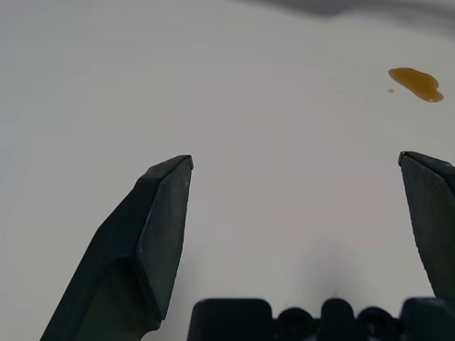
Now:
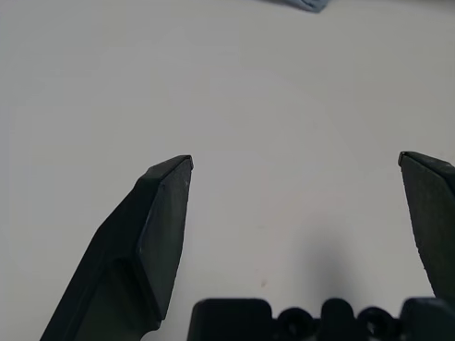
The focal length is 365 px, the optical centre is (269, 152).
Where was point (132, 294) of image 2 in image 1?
on the gripper
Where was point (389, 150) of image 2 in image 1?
out of view
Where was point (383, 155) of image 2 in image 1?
out of view
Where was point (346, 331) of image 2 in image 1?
on the gripper
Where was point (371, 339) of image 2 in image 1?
on the gripper
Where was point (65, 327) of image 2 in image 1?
on the gripper
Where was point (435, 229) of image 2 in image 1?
on the gripper
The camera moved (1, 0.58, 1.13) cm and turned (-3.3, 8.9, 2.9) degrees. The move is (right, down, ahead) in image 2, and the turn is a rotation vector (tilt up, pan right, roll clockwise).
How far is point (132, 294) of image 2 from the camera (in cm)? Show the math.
In image 1: it moves with the camera, so can't triangulate
Depth by eye ≈ 7.9 cm
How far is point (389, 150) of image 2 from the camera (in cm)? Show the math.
In image 1: out of view, so can't triangulate
Depth by eye ≈ 22.5 cm
